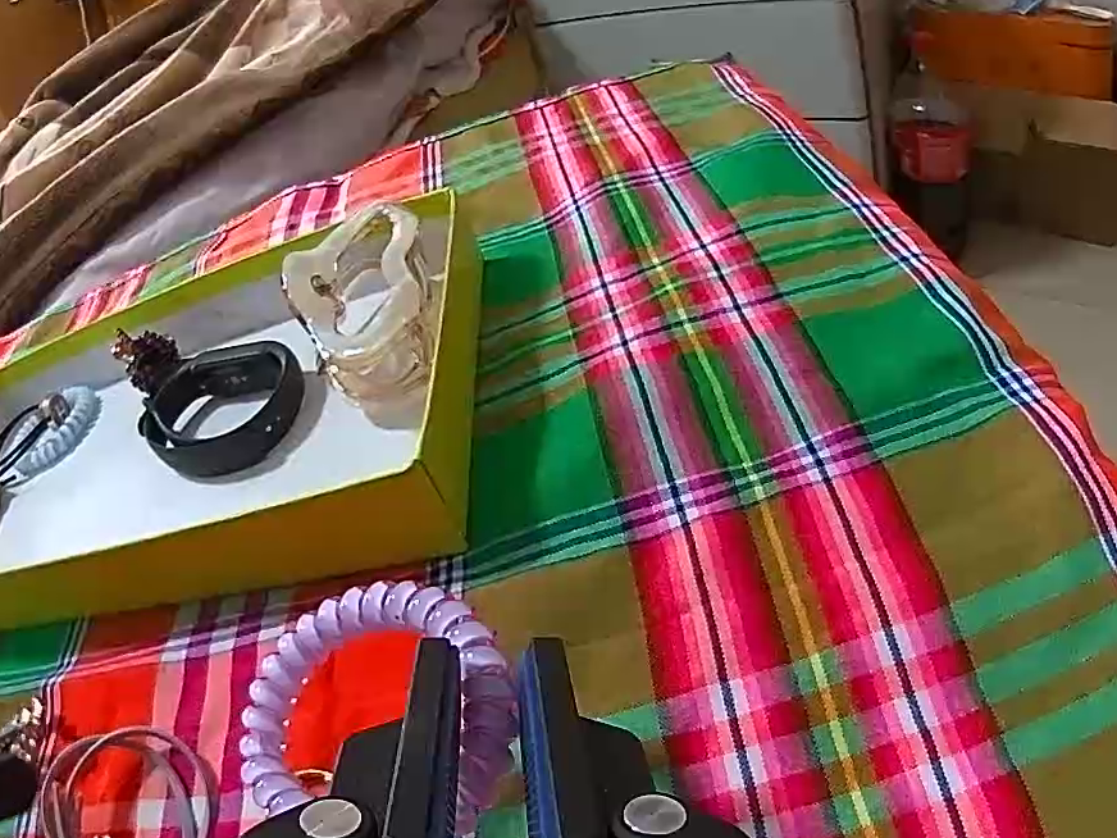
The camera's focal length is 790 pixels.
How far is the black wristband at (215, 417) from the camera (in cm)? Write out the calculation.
Actual size ≈ 6.0 cm
Edges: (168, 464), (286, 347)
Size in pixels = √((286 − 168)² + (464 − 347)²) = 166 px
Distance = focal length × actual size / size in pixels = 790 × 6.0 / 166 = 28.6 cm
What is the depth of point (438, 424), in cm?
20.5
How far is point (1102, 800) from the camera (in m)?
0.105
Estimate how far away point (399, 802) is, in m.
0.078
